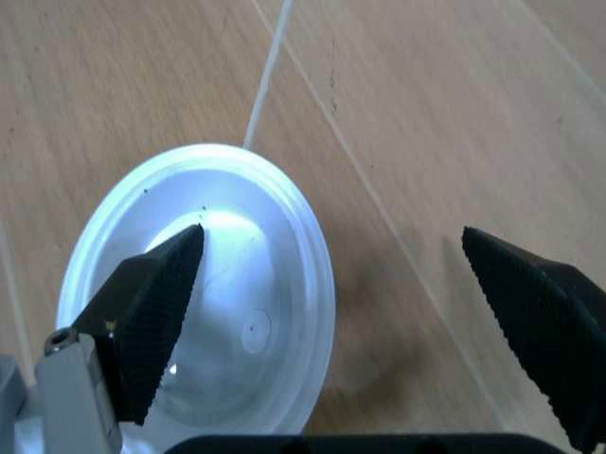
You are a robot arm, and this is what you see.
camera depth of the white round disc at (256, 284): 13.9 cm
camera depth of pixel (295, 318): 12.9 cm
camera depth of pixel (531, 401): 13.7 cm
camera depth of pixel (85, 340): 6.8 cm
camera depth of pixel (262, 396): 12.6 cm
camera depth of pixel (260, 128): 16.7 cm
